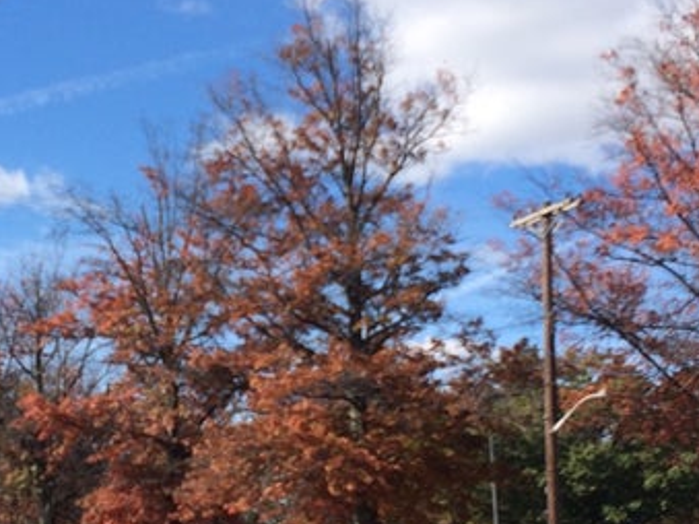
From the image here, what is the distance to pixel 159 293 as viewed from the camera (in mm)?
37970

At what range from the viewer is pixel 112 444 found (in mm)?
37820

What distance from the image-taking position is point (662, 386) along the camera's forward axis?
30825 mm

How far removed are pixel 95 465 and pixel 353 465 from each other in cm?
1347

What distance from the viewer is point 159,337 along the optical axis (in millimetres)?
37314

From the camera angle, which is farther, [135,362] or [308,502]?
[135,362]

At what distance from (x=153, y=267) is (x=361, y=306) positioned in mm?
8512

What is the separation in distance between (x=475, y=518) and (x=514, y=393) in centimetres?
3084

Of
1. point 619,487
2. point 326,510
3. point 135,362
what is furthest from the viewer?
point 619,487

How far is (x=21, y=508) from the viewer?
44.6m

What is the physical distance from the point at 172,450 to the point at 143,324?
10.9ft

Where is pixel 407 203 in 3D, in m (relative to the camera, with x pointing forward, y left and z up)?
(33.96, -1.30, 1.33)

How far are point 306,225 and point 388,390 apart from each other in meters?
4.70

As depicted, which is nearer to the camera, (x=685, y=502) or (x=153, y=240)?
(x=153, y=240)

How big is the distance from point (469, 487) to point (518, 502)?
3268 centimetres

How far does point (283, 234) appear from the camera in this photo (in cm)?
3409

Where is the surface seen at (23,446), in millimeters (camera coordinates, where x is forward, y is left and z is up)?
(43011, 9561, -5431)

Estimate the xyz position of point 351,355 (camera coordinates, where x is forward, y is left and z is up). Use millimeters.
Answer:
(31013, -38, -1954)

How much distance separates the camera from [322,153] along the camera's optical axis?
34488mm

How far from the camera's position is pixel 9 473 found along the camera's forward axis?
43955 mm

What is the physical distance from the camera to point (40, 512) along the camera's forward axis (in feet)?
142

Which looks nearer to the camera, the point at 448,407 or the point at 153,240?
the point at 448,407

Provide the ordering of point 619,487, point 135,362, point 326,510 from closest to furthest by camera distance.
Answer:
point 326,510 → point 135,362 → point 619,487
